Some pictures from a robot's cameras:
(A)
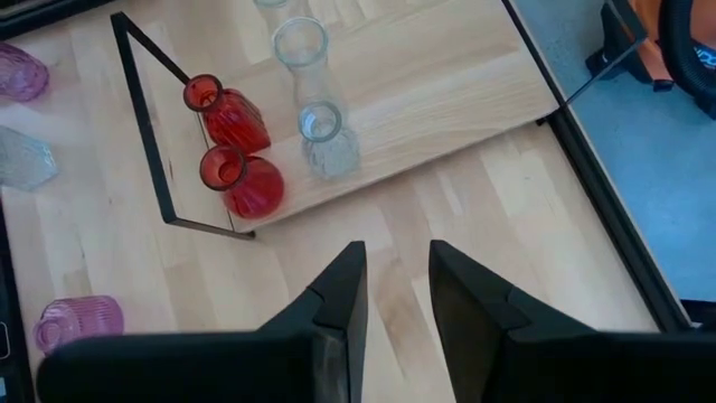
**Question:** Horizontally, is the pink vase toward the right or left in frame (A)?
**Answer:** Left

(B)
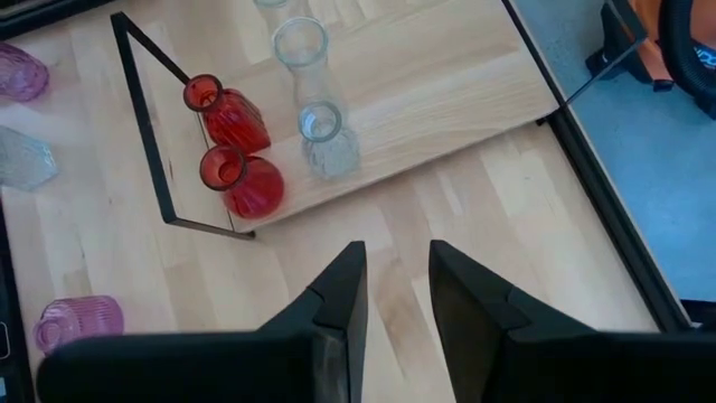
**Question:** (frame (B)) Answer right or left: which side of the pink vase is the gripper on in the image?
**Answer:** Right

